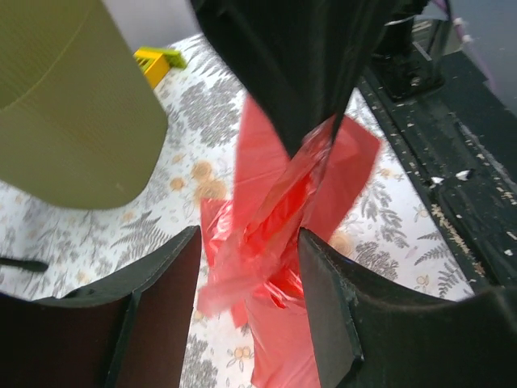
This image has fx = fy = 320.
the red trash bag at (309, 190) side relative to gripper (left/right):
right
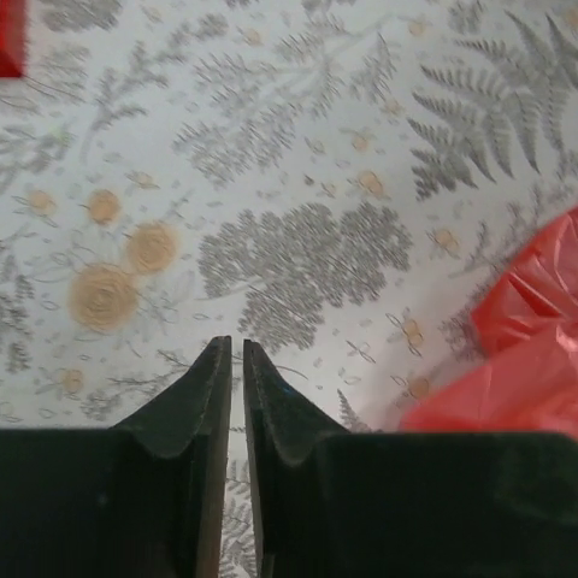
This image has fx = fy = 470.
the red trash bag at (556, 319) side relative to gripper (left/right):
right
